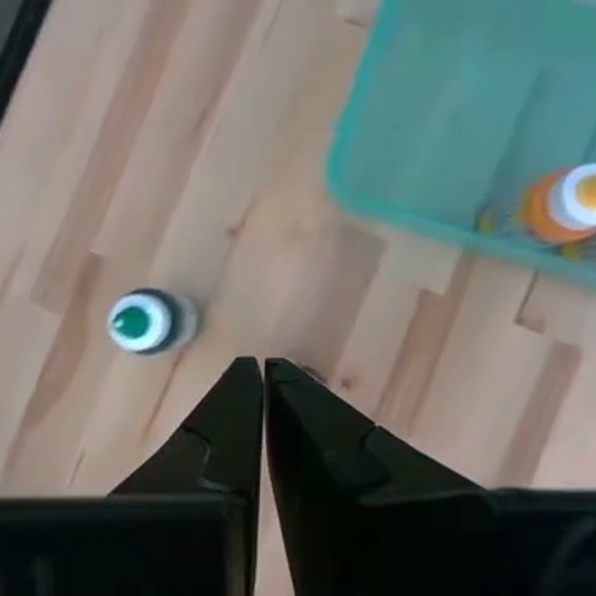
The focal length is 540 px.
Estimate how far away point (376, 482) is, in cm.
6.1
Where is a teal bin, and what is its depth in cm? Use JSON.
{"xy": [510, 90], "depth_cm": 33.0}
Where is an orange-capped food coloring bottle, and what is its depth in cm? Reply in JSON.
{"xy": [573, 201], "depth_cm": 23.3}
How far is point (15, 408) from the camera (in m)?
0.36
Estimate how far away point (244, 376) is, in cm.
9.5
